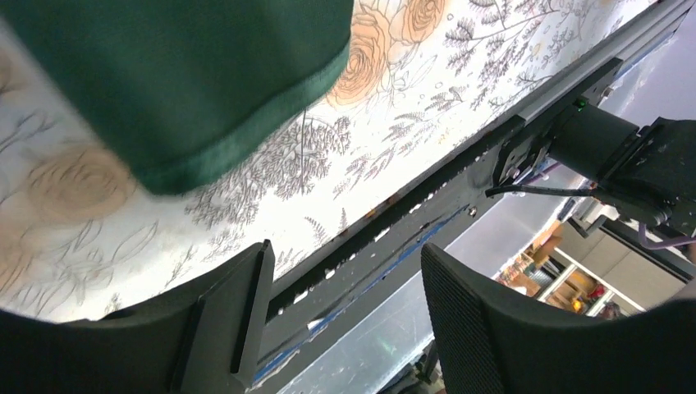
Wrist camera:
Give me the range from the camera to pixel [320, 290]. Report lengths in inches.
10.0 in.
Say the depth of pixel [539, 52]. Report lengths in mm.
258 mm.
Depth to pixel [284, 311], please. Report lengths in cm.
23.8 cm.
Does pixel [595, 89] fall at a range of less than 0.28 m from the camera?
No.
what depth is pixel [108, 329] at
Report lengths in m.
0.049 m.
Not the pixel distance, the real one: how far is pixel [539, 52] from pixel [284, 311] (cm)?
26.1 cm.
